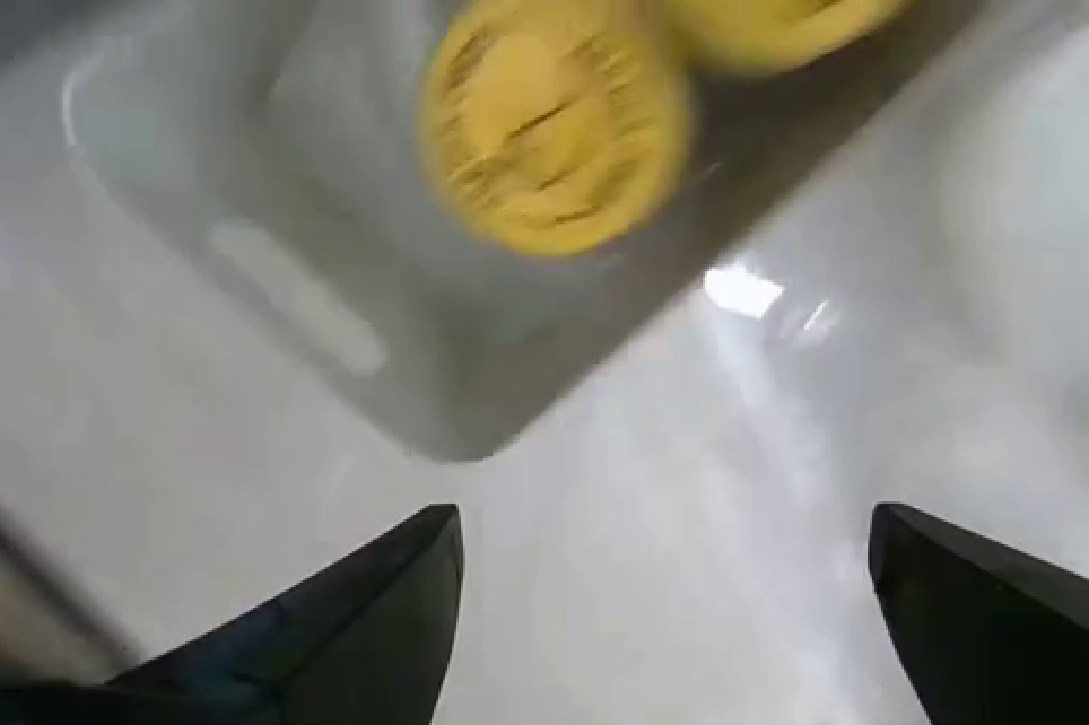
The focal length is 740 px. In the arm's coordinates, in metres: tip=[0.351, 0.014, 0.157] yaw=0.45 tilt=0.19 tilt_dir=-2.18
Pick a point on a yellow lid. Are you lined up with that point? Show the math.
Yellow lid: pixel (554, 125)
Spot straight below the gripper: (712, 260)
Offset right in the picture ≈ -0.028 m
Offset up in the picture ≈ 0.053 m
Picture right, in the arm's axes = (cos(yaw), sin(yaw)) = (cos(0.45), sin(0.45)) = (0.900, 0.435)
Picture up, in the arm's axes = (-sin(yaw), cos(yaw)) = (-0.435, 0.900)
Move = offset right × picture right + offset up × picture up = -0.028 × (0.900, 0.435) + 0.053 × (-0.435, 0.900) = (-0.048, 0.036) m
Target = tip + move = (0.351, 0.014) + (-0.048, 0.036) = (0.303, 0.050) m
Distance to move = √((-0.048)² + 0.036²) = 0.060 m
Lined up (within 0.02 m)? 0.060 ≥ 0.02, so no
